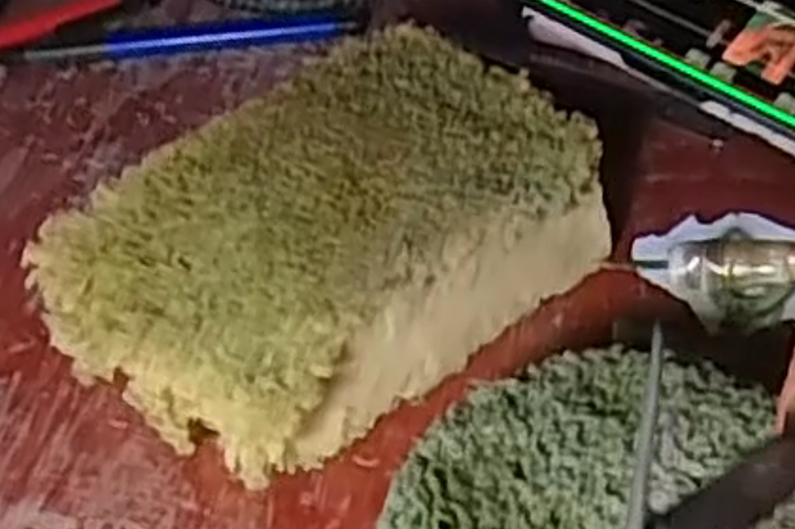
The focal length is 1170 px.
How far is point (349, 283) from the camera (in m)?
0.298
